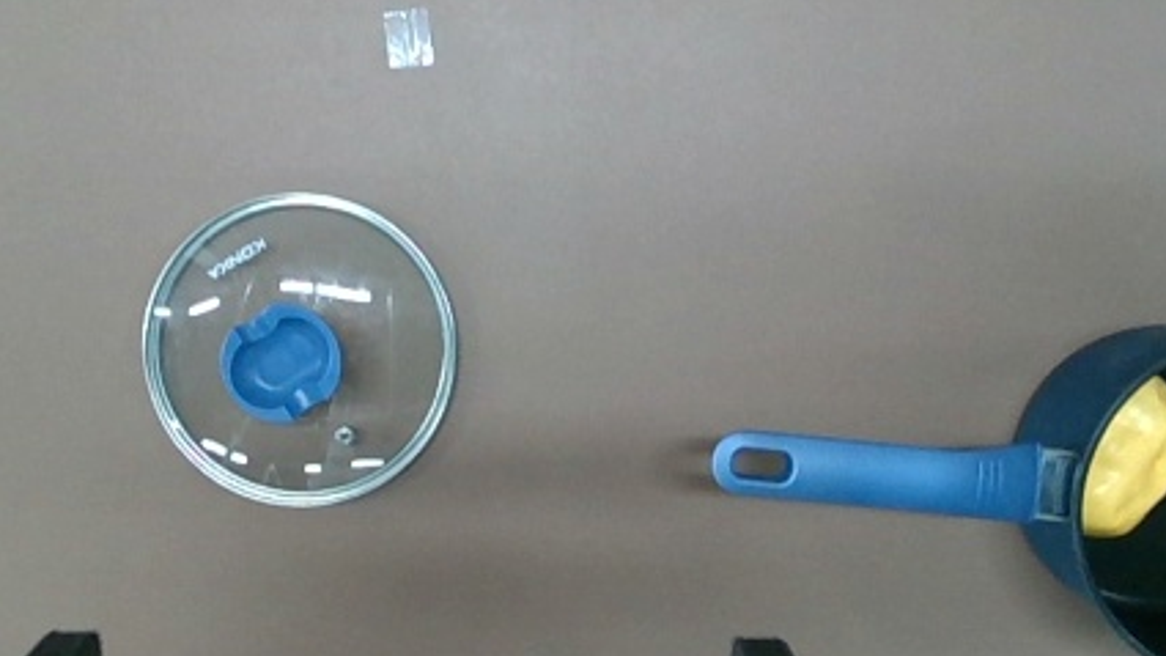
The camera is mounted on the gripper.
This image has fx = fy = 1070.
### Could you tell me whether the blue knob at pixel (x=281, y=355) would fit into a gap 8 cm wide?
yes

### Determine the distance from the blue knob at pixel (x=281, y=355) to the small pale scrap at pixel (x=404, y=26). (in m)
0.189 m

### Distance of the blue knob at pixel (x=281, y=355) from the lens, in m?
0.557 m

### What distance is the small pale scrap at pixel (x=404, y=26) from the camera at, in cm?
58.0 cm

